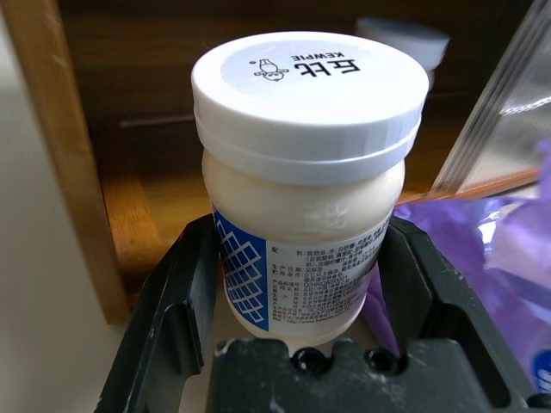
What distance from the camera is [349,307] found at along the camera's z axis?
0.10 meters

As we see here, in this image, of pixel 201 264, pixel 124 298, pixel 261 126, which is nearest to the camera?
pixel 261 126

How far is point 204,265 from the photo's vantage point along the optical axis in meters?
0.09

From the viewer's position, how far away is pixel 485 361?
63 millimetres

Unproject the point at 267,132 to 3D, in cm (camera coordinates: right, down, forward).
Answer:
(-0.2, -1.3, 6.1)

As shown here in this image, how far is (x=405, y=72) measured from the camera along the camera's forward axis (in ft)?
0.26

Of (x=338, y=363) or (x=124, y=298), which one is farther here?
(x=124, y=298)

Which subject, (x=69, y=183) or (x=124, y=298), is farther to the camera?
(x=124, y=298)

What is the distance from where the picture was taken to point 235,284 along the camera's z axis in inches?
3.91

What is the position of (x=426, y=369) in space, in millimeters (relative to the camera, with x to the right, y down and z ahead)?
(26, 28, 59)

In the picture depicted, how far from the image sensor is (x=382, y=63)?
0.270 feet

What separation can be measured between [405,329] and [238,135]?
0.06 m

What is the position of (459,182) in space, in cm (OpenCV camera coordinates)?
(11.3, -1.6, 20.9)

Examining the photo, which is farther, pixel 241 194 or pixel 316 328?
pixel 316 328

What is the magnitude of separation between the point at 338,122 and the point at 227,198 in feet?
0.10

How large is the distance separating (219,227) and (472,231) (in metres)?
0.11

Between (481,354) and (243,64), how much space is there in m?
0.08

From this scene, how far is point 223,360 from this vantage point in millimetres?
60

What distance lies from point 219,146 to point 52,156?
0.05 meters

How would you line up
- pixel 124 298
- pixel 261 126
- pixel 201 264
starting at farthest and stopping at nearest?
pixel 124 298
pixel 201 264
pixel 261 126

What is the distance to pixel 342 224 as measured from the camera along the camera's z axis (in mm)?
73

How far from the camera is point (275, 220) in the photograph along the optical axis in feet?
0.24

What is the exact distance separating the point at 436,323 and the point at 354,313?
3.9cm
